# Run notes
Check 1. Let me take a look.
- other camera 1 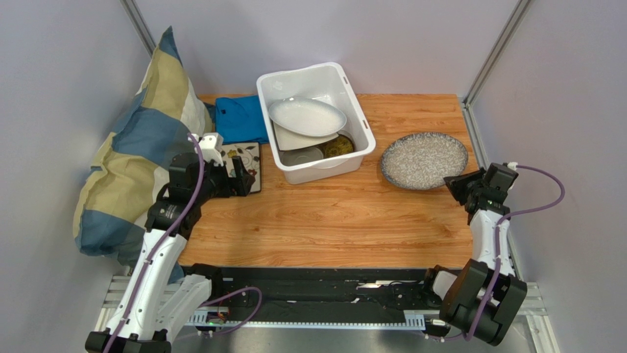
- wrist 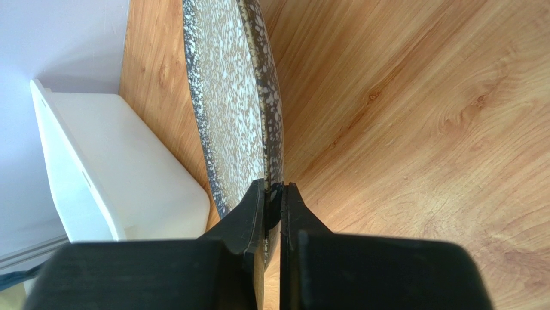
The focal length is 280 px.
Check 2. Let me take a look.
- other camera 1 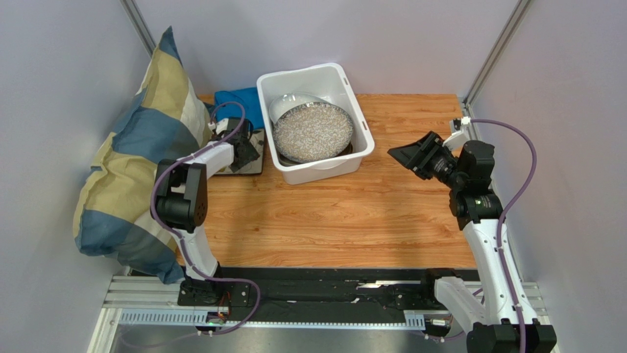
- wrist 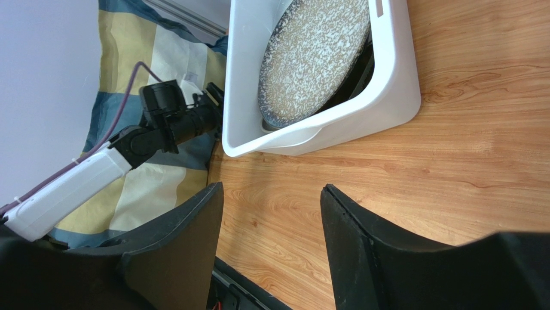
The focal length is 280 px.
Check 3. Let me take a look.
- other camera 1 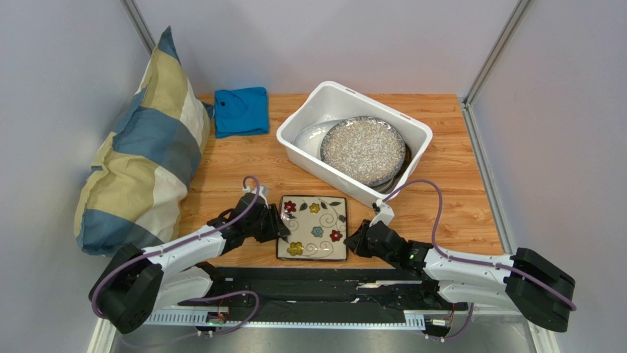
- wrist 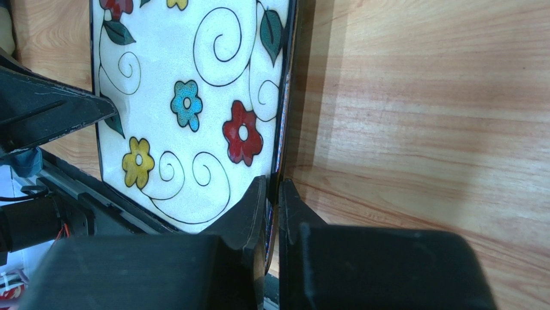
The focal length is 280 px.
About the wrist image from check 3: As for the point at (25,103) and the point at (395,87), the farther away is the point at (25,103).
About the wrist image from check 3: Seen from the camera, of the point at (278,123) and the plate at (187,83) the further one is the plate at (187,83).
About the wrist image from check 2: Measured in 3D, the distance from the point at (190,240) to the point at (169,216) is 1.2cm.
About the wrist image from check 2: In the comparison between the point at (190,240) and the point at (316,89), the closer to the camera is the point at (190,240).
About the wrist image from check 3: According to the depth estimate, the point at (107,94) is 26.1cm from the camera.
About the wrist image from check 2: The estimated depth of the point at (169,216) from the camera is 9.5cm.
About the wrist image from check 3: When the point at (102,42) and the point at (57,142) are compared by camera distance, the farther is the point at (57,142).
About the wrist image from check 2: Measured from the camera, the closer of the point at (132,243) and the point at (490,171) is the point at (132,243).
